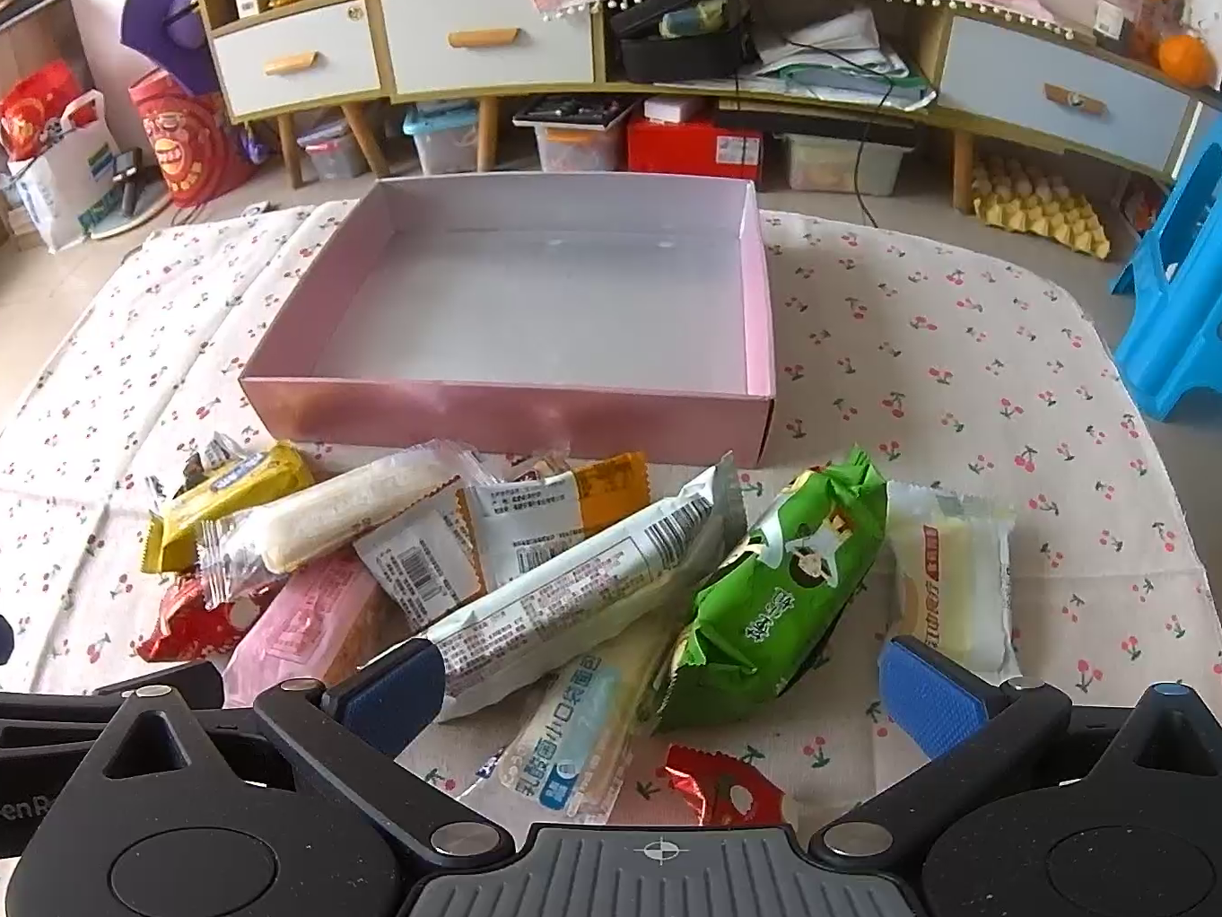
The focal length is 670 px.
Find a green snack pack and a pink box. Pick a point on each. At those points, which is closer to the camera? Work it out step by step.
Green snack pack: pixel (774, 598), depth: about 21.0 cm
Pink box: pixel (505, 314), depth: about 36.5 cm
Depths: 21.0 < 36.5
Answer: green snack pack
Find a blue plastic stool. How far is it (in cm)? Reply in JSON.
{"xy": [1208, 285], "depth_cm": 62.4}
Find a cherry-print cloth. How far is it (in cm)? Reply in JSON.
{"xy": [943, 358], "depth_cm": 35.4}
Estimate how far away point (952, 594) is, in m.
0.25
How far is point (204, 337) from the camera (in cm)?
36.4
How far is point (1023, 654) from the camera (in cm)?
24.4
